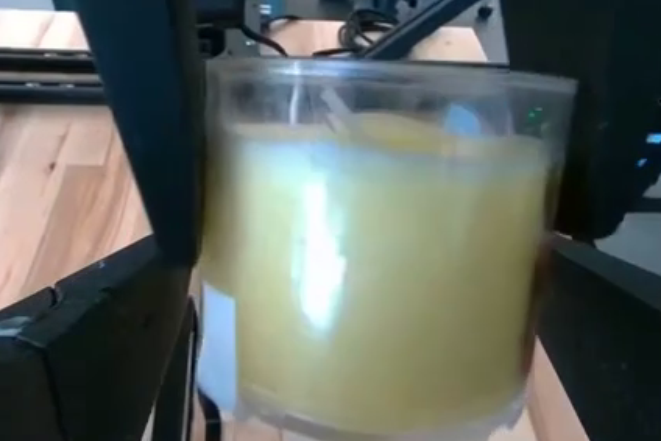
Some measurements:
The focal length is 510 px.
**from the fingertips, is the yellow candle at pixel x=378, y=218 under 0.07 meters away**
yes

